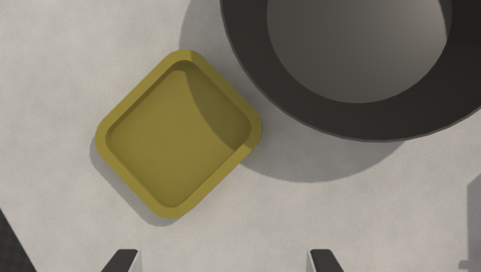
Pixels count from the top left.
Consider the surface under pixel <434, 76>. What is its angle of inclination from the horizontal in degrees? 57
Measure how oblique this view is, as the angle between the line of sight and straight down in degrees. 5
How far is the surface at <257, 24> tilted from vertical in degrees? 32
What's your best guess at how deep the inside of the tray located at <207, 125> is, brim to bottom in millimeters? 8
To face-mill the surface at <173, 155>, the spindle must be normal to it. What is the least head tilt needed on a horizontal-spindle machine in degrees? 90
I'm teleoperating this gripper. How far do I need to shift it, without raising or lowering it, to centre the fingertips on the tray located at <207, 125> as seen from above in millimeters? 57
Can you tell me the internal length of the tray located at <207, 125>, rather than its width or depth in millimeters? 62
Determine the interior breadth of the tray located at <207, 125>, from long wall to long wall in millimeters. 53
